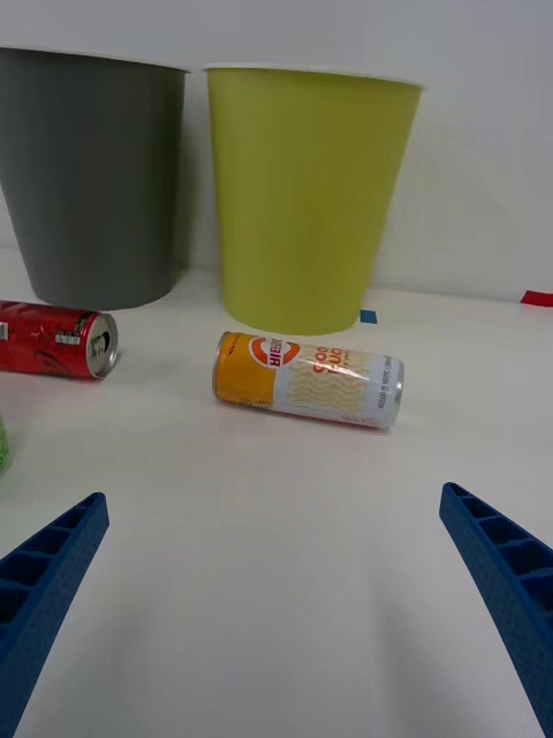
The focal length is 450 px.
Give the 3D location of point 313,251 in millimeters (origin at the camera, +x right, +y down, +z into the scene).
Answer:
(36, -110, 420)

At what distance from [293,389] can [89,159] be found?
0.912 feet

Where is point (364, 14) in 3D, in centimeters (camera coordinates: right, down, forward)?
(9.1, -36.0, 45.3)

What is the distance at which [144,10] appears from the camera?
46.0cm

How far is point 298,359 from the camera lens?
1.047ft

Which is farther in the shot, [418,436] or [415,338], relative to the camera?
[415,338]

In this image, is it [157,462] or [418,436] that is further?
[418,436]

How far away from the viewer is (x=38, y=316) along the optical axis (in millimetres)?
346

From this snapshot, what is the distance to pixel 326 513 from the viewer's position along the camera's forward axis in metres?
0.265

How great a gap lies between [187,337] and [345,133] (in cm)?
22.9

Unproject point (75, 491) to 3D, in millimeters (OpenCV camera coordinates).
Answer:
(-117, 72, 264)

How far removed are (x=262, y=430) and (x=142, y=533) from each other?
11.4cm

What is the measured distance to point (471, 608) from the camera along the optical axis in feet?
0.721

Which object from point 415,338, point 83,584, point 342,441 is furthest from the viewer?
point 415,338

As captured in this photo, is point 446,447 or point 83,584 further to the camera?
point 446,447

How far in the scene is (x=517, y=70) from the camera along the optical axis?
47.3cm

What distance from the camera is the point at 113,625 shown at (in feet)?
0.654

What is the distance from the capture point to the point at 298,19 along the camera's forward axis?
457mm

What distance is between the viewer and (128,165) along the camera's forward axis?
1.364 ft

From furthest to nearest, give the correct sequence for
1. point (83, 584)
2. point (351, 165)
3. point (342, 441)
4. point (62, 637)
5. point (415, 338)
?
point (415, 338)
point (351, 165)
point (342, 441)
point (83, 584)
point (62, 637)

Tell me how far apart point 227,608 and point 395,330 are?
36.3 centimetres

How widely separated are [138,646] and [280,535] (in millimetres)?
88

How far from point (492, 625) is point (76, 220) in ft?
1.465
